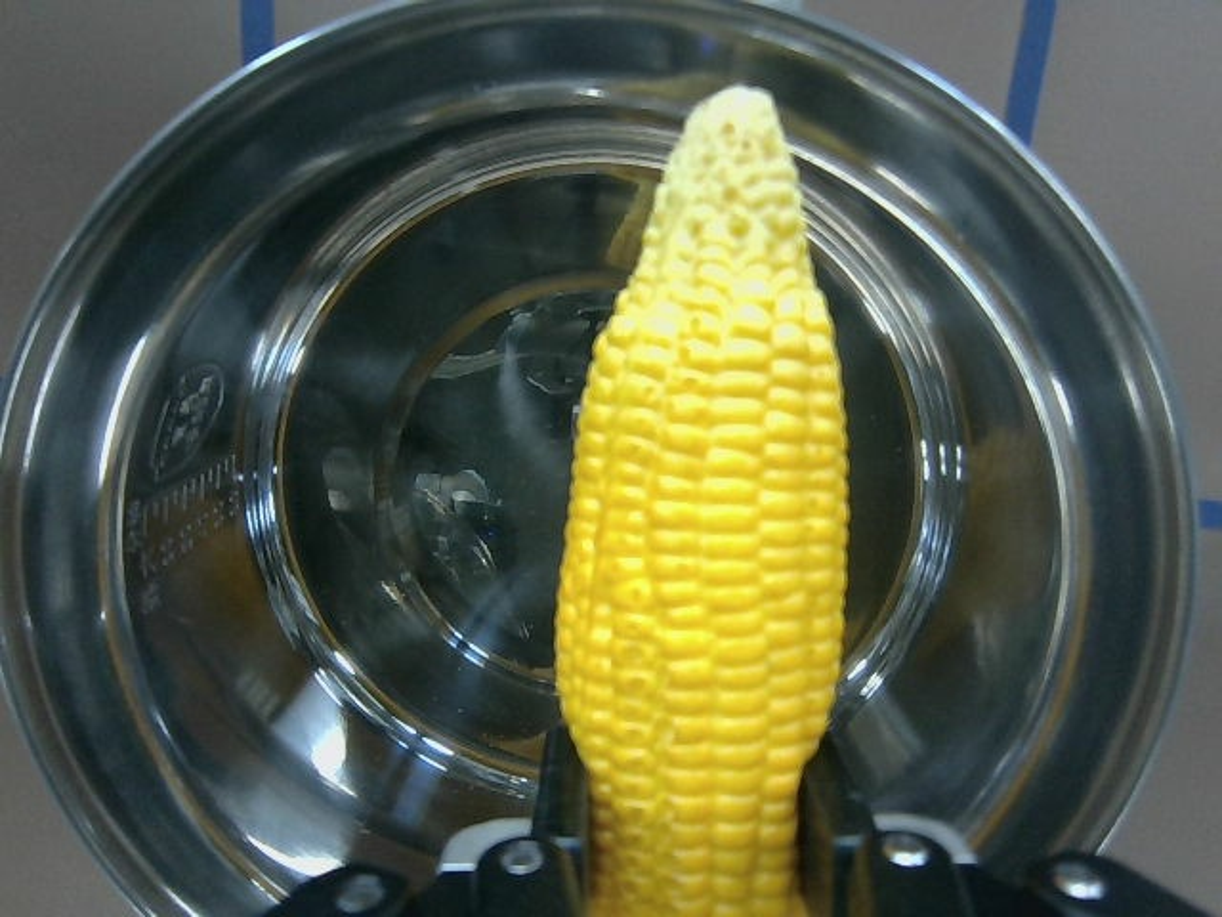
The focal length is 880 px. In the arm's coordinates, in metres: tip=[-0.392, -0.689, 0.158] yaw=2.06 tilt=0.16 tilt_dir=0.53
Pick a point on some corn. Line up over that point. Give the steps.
Corn: at (707, 530)
Going straight down, the gripper lands at: (684, 779)
Gap right in the picture ≈ 0.000 m
Gap up in the picture ≈ 0.054 m
Picture right, in the arm's axes = (cos(yaw), sin(yaw)) = (cos(2.06), sin(2.06)) = (-0.470, 0.883)
Picture up, in the arm's axes = (-sin(yaw), cos(yaw)) = (-0.883, -0.470)
Move = gap right · picture right + gap up · picture up = 0.000 · (-0.470, 0.883) + 0.054 · (-0.883, -0.470) = (-0.048, -0.025) m
Goal = tip + move = (-0.392, -0.689) + (-0.048, -0.025) = (-0.440, -0.714) m
Length of the move = √((-0.048)² + (-0.025)²) = 0.054 m
Lined up to begin with (within 0.02 m)? 0.054 ≥ 0.02, so no
